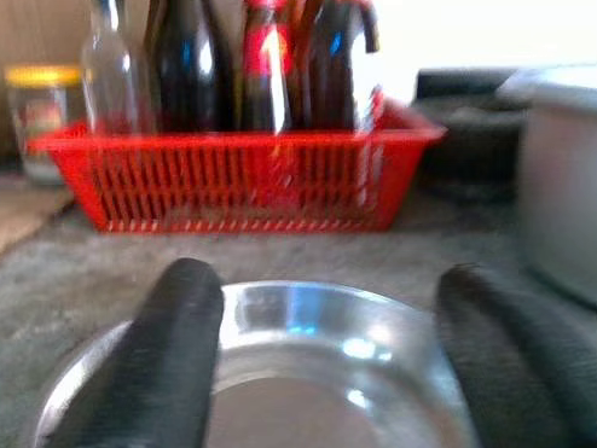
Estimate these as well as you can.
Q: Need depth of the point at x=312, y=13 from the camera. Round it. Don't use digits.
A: thirty-eight centimetres
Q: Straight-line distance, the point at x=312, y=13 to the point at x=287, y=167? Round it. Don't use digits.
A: twelve centimetres
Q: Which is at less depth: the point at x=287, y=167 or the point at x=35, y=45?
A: the point at x=287, y=167
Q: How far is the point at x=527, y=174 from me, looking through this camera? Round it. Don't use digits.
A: thirty centimetres
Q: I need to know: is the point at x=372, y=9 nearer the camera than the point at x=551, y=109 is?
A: no
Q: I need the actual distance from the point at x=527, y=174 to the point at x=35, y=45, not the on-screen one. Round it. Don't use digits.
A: fifty-four centimetres
